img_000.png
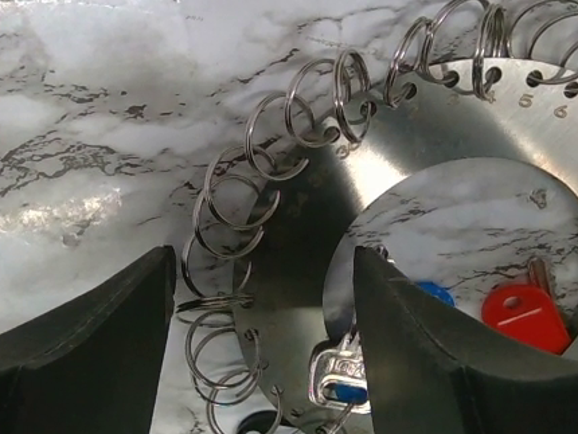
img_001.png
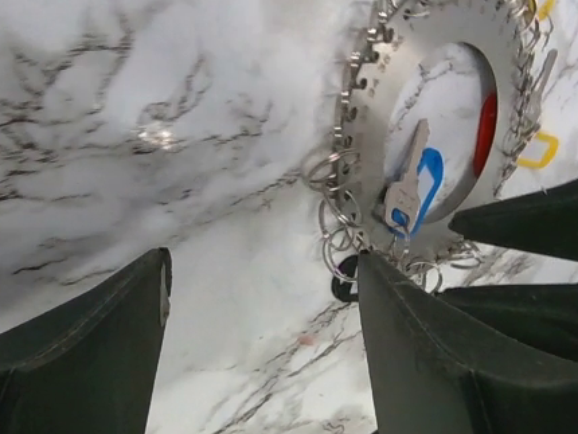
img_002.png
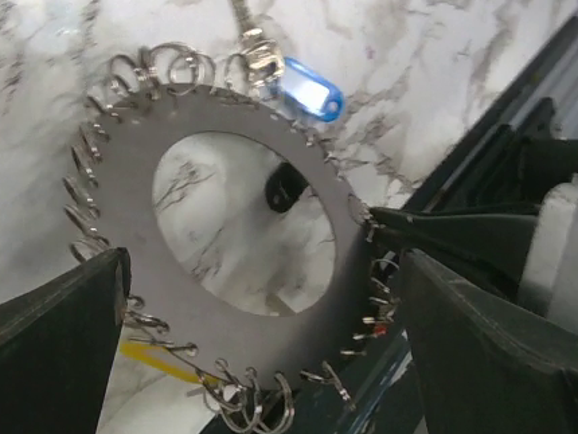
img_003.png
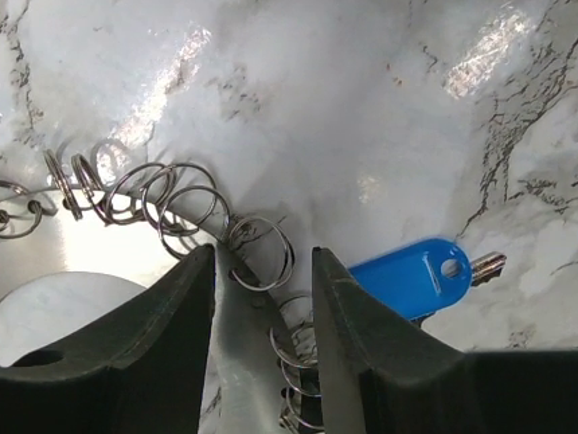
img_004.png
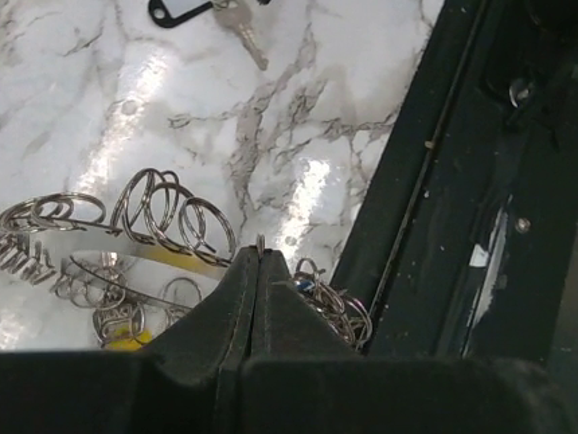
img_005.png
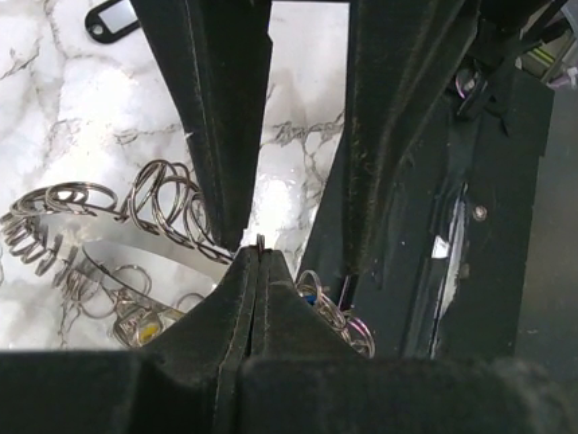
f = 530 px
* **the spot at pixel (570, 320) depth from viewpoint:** 38.2 cm.
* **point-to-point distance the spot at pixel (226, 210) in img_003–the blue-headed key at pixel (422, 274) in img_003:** 6.5 cm.
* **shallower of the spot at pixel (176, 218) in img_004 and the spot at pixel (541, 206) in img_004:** The spot at pixel (176, 218) in img_004.
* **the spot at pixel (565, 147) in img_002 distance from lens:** 46.7 cm.
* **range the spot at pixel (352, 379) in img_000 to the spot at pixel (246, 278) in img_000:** 5.0 cm.
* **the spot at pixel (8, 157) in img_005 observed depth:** 27.6 cm.
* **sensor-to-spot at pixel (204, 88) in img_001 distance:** 16.1 cm.
